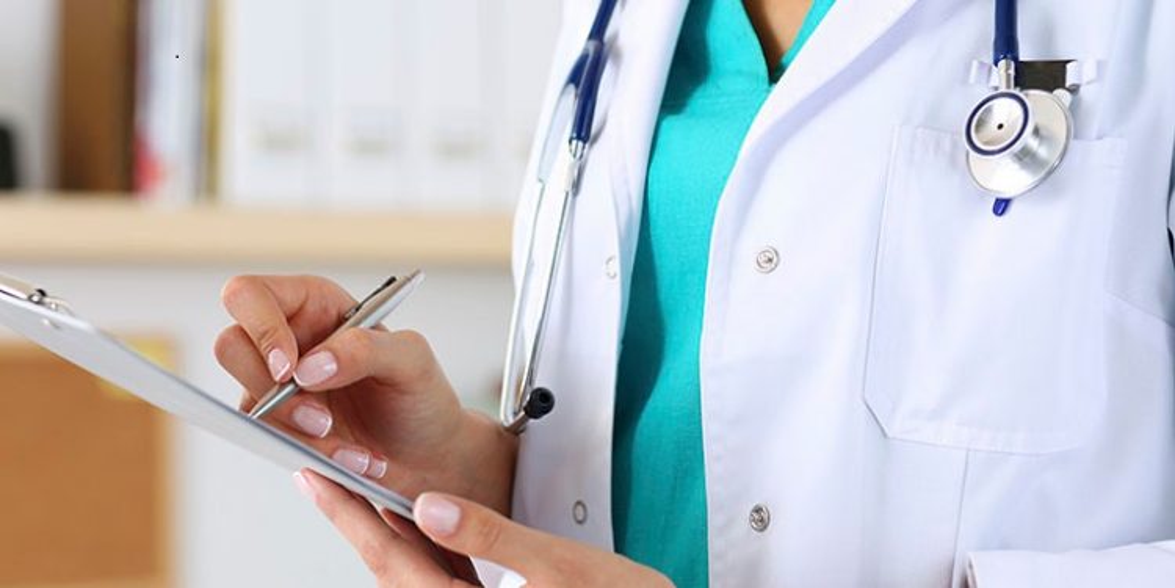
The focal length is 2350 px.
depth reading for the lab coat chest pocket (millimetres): 1062
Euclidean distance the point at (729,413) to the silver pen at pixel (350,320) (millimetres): 186
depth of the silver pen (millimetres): 1124
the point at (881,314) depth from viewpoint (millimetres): 1075
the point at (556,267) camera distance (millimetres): 1215
